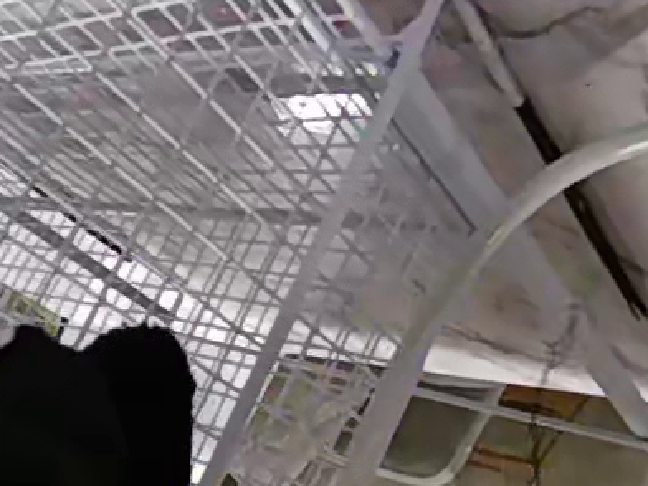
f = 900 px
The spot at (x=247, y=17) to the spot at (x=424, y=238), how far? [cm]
9.1 centimeters.

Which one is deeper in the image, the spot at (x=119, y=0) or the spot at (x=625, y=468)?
The spot at (x=625, y=468).

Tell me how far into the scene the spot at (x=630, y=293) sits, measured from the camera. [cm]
35.6 centimeters.

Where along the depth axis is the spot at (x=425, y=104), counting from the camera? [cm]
24.3 centimeters.

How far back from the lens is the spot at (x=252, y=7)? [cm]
28.6 centimeters.

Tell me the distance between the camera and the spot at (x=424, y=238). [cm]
31.3 centimeters.

